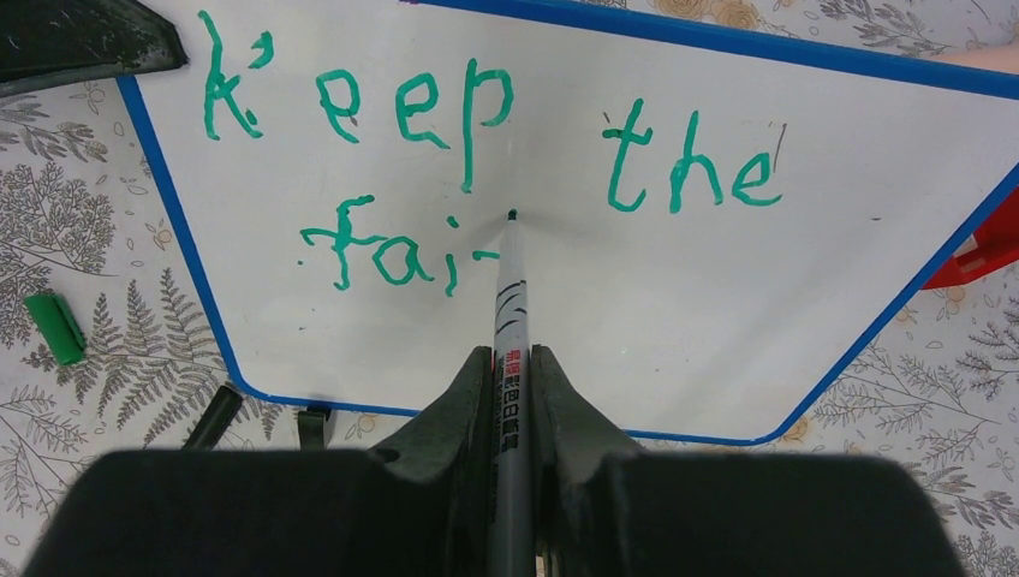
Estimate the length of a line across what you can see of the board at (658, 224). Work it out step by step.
True span ≈ 30.1 cm
Edge pixels: (155, 178), (951, 251)
Span in the image = sqrt((951 - 155)^2 + (251 - 178)^2) = 799 px
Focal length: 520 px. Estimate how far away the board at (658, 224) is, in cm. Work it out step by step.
Distance = focal length * true span / span in the image = 520 * 30.1 / 799 = 19.6 cm
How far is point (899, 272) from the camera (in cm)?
21.0
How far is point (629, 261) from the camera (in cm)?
20.9
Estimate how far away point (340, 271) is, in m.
0.214
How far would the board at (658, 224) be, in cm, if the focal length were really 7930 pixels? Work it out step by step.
Distance = focal length * true span / span in the image = 7930 * 30.1 / 799 = 298.7 cm
